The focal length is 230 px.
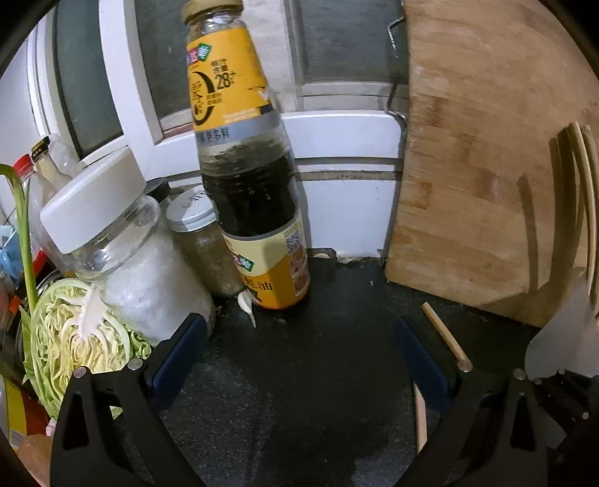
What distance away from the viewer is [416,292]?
203 mm

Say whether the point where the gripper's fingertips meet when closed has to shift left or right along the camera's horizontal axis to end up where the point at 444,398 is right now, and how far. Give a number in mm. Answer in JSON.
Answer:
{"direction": "right", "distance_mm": 50}

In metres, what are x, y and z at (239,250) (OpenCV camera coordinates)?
(-0.038, 0.000, 0.149)

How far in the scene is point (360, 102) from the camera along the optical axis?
0.194 m

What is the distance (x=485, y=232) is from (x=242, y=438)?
24.7 centimetres

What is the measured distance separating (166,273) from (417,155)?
0.195 m

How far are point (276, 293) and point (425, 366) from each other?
12.6 centimetres

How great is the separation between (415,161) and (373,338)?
0.479ft

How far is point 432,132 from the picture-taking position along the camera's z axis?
124mm

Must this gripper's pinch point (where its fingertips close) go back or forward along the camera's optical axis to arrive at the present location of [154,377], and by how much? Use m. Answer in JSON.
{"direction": "back", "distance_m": 0.072}

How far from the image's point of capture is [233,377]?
167 mm

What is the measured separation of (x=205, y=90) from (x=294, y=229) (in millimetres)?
100

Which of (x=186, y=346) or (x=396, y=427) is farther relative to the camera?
(x=396, y=427)

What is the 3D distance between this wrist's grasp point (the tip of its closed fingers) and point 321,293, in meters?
0.093

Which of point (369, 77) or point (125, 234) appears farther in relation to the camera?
point (369, 77)

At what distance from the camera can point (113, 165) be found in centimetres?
8.5

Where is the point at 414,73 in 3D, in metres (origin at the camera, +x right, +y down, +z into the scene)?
(0.079, -0.120, 0.106)

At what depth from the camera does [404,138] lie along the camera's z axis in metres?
0.154

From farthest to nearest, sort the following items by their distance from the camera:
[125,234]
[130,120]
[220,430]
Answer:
[130,120]
[220,430]
[125,234]

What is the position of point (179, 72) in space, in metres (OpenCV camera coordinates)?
(-0.112, -0.168, 0.147)

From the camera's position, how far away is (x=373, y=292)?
213mm

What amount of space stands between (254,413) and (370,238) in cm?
19.1

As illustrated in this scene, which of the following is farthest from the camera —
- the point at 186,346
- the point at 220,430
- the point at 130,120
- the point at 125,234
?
the point at 130,120

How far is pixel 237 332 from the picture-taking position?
0.199 meters

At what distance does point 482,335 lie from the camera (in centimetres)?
15.5

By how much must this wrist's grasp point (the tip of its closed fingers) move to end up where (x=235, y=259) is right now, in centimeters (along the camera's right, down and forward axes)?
(-4.5, -2.8, 3.3)

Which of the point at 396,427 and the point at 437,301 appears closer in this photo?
the point at 396,427
